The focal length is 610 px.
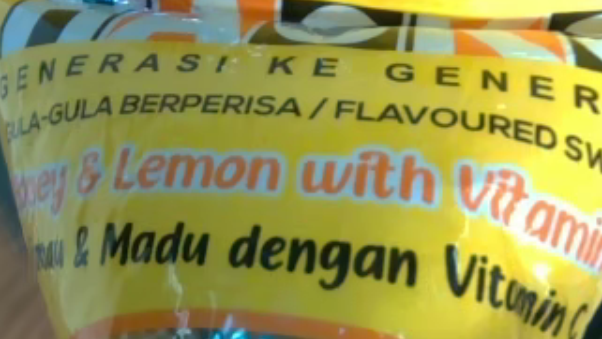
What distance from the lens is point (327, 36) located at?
87mm

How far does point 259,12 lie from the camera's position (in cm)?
9.0

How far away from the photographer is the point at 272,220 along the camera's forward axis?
0.243 feet

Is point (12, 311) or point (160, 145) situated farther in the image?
point (12, 311)

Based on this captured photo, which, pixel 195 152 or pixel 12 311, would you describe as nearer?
pixel 195 152

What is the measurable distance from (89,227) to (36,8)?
3.9 cm

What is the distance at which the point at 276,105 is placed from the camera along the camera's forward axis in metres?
0.080

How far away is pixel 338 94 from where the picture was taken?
0.081 metres

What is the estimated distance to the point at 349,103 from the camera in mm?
80

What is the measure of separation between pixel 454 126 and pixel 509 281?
2.0cm

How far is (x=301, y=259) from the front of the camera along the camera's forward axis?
0.072 meters

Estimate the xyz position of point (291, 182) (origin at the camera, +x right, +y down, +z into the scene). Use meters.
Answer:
(-0.001, 0.002, 0.076)

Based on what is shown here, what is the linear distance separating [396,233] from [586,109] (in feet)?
0.102

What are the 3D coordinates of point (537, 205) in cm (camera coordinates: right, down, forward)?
(2.9, 0.5, 7.6)

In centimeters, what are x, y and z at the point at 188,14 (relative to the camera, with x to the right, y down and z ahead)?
(-1.7, -2.3, 9.1)

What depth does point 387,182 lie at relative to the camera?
0.246ft

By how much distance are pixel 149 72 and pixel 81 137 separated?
0.013 m

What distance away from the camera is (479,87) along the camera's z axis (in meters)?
0.081
